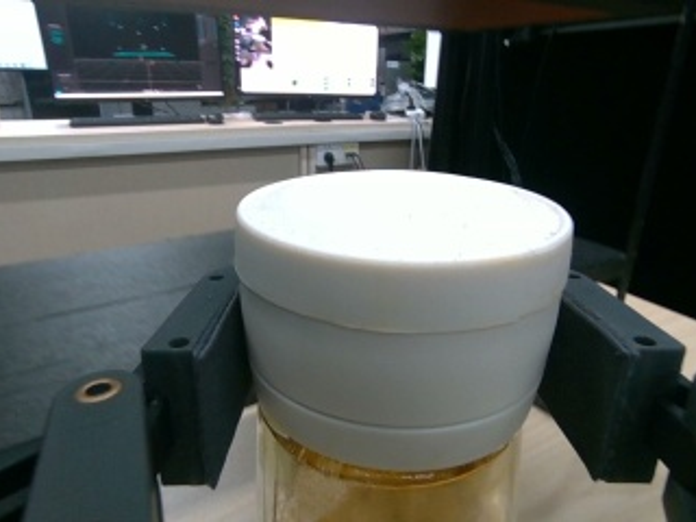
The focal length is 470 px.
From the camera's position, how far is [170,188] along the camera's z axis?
1.39m

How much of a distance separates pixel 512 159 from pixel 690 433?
4.665ft

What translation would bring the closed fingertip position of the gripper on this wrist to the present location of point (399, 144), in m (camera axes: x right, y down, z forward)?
(0.174, -0.428, 1.593)

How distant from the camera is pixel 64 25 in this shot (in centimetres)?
142.0

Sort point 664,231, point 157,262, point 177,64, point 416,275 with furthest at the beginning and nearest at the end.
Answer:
point 177,64 > point 664,231 > point 157,262 > point 416,275

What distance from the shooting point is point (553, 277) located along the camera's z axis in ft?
0.23

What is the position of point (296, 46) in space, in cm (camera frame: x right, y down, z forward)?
(-18.0, -75.6, 166.4)

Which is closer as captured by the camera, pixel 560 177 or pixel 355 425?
pixel 355 425

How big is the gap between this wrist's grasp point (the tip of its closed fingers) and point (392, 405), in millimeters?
46

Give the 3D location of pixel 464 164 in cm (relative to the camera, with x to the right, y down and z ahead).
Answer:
(35.2, -29.3, 142.6)

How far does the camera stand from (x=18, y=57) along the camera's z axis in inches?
125.46

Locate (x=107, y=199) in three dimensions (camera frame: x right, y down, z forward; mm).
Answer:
(-671, -173, 1319)

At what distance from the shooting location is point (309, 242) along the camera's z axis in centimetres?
6.7

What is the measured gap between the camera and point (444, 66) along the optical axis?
4.260 ft

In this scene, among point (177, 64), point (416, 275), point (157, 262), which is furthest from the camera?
point (177, 64)

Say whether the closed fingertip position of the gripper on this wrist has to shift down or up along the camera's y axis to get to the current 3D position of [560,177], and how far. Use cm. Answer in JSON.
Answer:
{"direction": "up", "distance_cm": 23.4}

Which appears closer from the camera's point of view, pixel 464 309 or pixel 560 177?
pixel 464 309

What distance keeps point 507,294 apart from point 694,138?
1.16 metres

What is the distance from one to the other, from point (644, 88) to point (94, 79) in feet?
5.05

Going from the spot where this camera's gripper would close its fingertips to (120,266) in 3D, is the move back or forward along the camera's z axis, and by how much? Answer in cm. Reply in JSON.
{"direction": "forward", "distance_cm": 18.7}

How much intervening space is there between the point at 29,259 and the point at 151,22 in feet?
2.72

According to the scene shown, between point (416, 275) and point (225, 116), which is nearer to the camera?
point (416, 275)

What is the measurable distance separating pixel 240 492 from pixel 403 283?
1.062 ft

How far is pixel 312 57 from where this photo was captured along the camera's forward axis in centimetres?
168.9

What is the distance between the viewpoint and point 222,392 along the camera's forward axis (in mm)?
80

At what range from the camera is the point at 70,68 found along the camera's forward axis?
4.781ft

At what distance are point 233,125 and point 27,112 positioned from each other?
2574 millimetres
